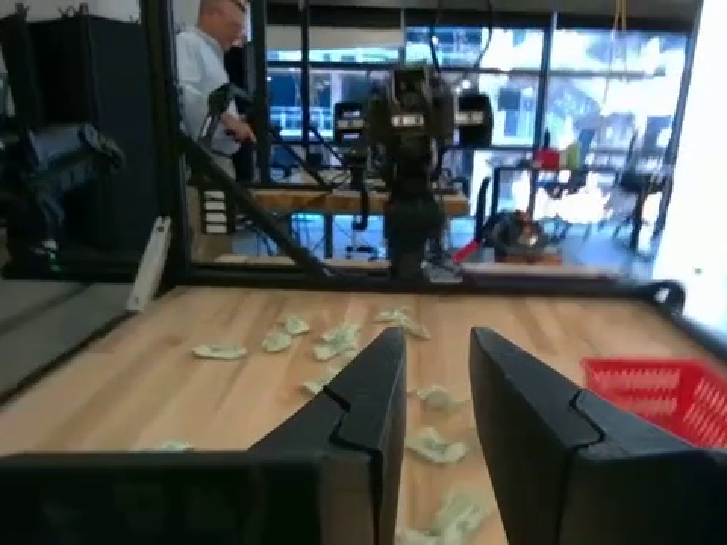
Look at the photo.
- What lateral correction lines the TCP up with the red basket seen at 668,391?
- right 0.231 metres
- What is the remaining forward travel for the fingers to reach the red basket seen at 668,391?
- 0.281 metres
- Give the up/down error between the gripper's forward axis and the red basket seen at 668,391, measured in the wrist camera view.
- down 0.202 metres
